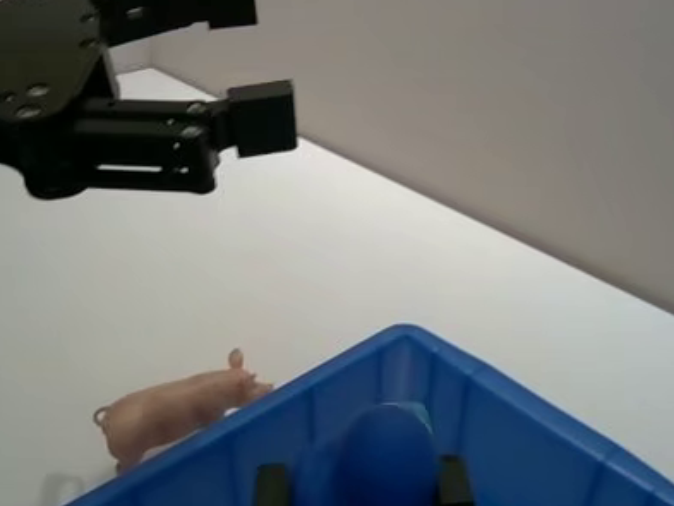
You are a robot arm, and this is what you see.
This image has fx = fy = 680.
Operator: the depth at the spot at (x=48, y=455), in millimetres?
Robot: 379mm
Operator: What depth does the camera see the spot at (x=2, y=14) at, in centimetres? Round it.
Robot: 21cm
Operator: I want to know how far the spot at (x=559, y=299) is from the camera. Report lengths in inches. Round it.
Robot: 20in
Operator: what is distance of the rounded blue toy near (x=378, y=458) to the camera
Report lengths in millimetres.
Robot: 154mm
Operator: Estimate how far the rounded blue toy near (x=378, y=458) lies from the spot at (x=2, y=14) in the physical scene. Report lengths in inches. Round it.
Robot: 7in
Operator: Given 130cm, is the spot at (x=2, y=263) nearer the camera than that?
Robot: yes
